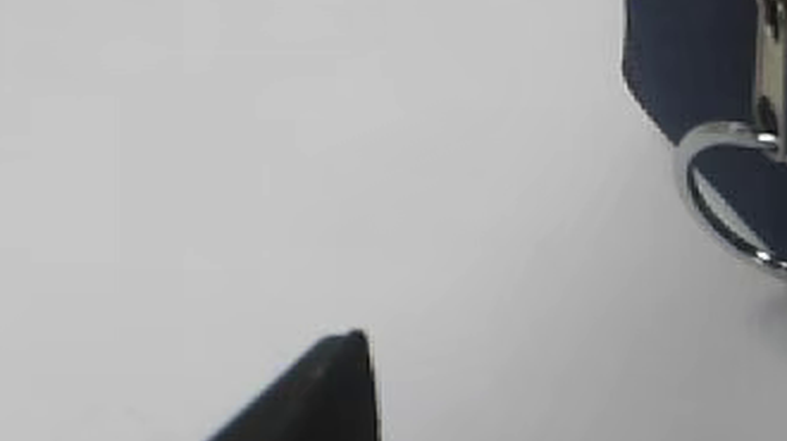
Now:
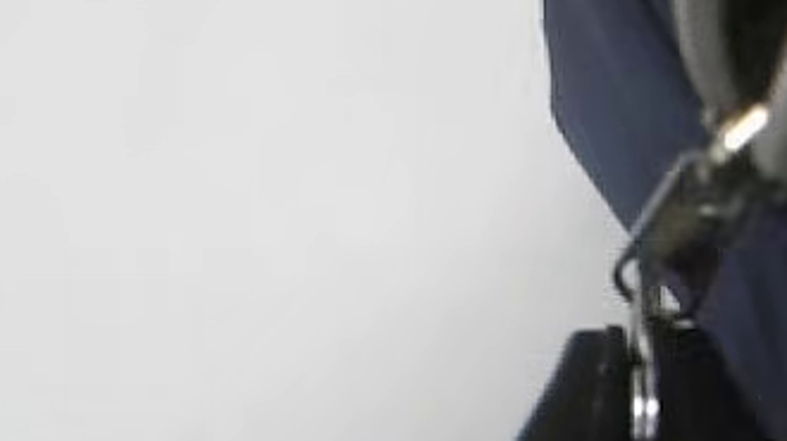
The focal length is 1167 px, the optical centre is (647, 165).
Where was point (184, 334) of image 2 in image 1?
[316, 287]
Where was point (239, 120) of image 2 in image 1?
[346, 120]
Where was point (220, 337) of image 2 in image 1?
[346, 287]
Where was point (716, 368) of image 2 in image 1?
on the gripper
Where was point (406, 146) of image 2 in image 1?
[489, 130]
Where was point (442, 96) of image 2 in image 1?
[516, 90]
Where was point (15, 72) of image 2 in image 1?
[151, 96]
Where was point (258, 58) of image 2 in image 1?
[357, 71]
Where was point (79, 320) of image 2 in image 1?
[226, 282]
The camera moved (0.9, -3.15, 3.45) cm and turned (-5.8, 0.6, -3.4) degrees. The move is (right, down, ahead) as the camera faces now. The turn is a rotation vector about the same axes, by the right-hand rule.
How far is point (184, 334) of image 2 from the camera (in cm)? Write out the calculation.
In image 1: (316, 287)
Lens distortion: small
With the camera's turn undone = (316, 287) rotated by (5.8, -0.6, 3.4) degrees = (301, 149)
Disparity in y = 149 - 334 = -185 px
Pixels from centre = 149 - 165 = -16 px
Depth = (focal length × move down - pixels from centre × move ahead) / disparity = (1167 × (-3.15) - (-16) × 3.45) / (-185) = (-3676.05 - (-55.2)) / (-185) = -3620.85 / (-185) = 19.6 cm
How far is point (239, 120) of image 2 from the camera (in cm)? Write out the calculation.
In image 1: (346, 120)
Lens distortion: small
With the camera's turn undone = (346, 120) rotated by (5.8, -0.6, 3.4) degrees = (337, -18)
Disparity in y = -18 - 120 = -138 px
Pixels from centre = -18 - 165 = -183 px
Depth = (focal length × move down - pixels from centre × move ahead) / disparity = (1167 × (-3.15) - (-183) × 3.45) / (-138) = (-3676.05 - (-631.35)) / (-138) = -3044.7 / (-138) = 22.1 cm
